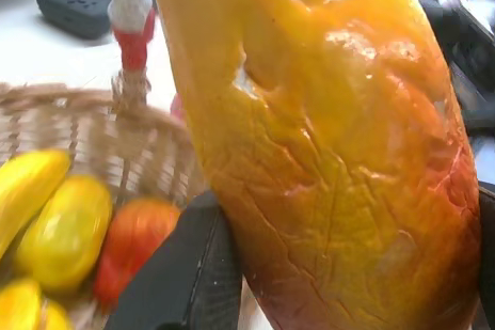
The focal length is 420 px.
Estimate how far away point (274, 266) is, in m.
0.074
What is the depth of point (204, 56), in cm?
6.9
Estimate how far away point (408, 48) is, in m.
0.069
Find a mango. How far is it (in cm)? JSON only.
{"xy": [326, 141], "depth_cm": 6.5}
